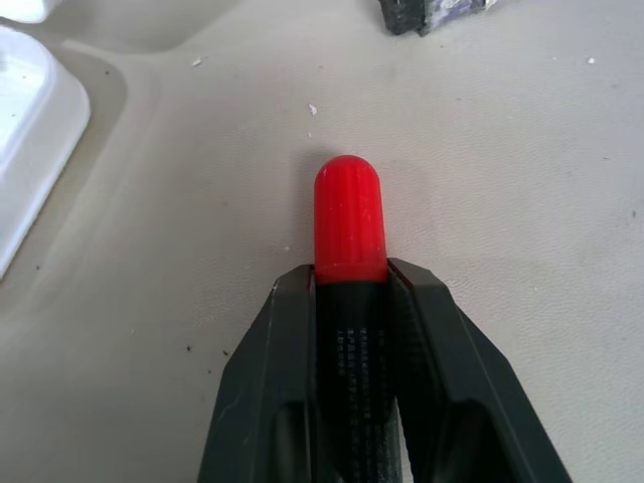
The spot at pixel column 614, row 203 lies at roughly 0.105 m from the camera.
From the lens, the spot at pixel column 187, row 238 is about 0.106 m away.
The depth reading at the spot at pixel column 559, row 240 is 0.102 m.
